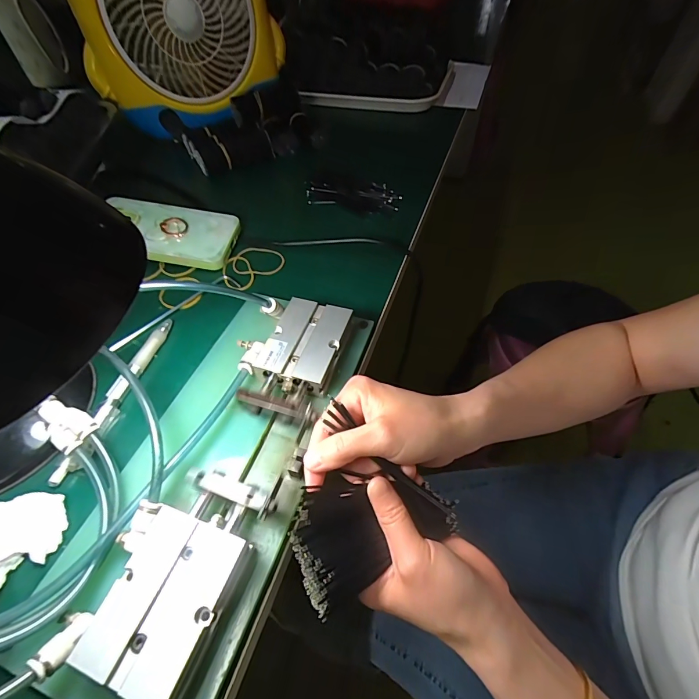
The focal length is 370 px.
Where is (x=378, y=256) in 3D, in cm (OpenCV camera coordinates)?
(3.0, -9.7, 38.0)

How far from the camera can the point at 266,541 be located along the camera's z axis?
0.216m

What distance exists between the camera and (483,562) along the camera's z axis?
23.4cm

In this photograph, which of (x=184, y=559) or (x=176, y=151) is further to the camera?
(x=176, y=151)

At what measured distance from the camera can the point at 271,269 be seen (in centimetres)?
38.1

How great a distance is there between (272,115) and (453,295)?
48.8cm

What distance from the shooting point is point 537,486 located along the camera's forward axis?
1.421 ft

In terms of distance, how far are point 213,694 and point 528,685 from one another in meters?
0.165

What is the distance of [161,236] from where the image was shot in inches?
15.20

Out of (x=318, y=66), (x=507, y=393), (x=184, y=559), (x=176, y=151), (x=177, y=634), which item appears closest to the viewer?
(x=177, y=634)

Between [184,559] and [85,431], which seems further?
[85,431]

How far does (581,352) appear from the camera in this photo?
0.310m

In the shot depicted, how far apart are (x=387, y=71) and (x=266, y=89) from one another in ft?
0.654

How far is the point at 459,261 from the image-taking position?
75.0 cm

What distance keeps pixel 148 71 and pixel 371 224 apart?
38.3 cm

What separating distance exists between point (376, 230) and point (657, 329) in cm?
27.8

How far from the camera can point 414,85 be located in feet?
1.881

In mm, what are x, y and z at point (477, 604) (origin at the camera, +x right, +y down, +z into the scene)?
(71, 142, 204)

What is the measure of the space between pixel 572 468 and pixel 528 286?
37.9 cm

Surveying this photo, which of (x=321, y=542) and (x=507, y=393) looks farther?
(x=507, y=393)

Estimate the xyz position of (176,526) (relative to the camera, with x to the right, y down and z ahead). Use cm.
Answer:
(-9.7, 9.9, 20.5)

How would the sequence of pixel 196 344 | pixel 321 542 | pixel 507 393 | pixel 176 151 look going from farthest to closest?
pixel 176 151
pixel 196 344
pixel 507 393
pixel 321 542

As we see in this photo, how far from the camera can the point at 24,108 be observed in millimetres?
362
